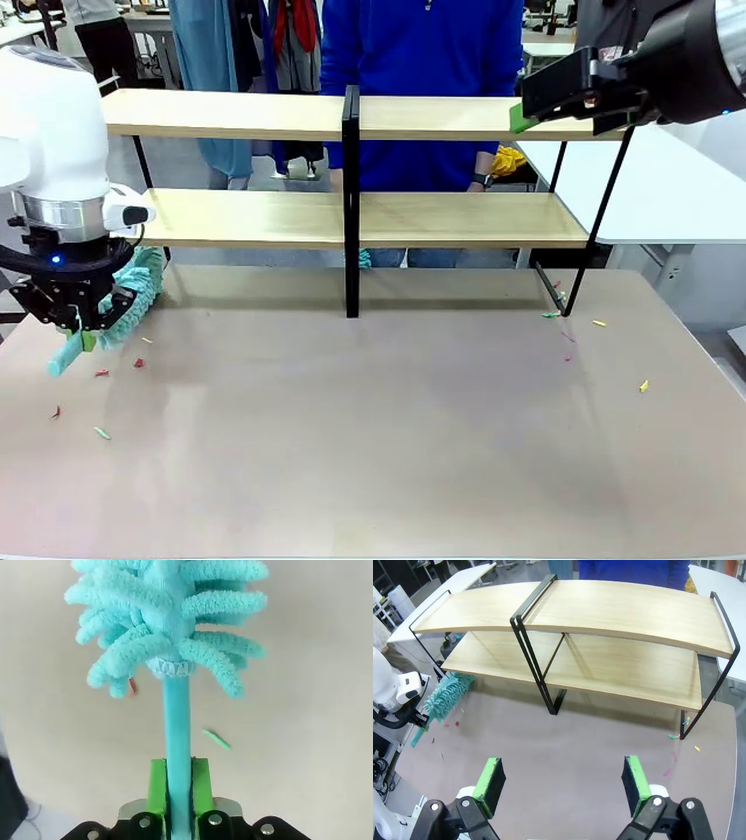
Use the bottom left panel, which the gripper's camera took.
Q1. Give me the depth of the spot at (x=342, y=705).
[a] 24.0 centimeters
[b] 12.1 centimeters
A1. [a] 24.0 centimeters

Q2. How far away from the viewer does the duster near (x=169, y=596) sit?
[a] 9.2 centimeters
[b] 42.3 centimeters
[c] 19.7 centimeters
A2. [a] 9.2 centimeters

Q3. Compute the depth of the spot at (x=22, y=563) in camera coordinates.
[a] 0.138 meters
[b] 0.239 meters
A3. [b] 0.239 meters

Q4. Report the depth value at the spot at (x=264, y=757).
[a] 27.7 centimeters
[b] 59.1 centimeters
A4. [a] 27.7 centimeters

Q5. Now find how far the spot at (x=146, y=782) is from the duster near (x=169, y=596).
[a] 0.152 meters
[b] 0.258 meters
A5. [b] 0.258 meters

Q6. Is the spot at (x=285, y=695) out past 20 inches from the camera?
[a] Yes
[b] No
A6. [b] No

